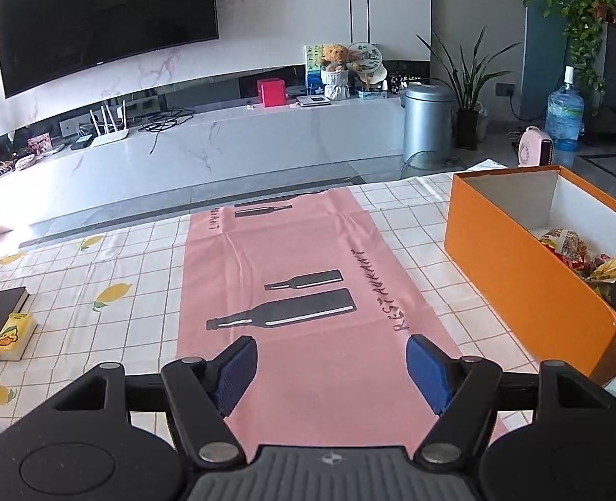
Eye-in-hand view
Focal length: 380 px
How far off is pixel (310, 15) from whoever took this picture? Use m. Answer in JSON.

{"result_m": 1.70}

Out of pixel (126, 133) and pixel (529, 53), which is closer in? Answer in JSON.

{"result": "pixel (126, 133)"}

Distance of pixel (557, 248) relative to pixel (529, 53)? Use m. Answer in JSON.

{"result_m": 2.37}

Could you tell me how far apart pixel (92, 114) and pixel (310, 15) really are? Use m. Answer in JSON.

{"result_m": 1.26}

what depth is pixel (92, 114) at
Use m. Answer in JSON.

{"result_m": 1.68}

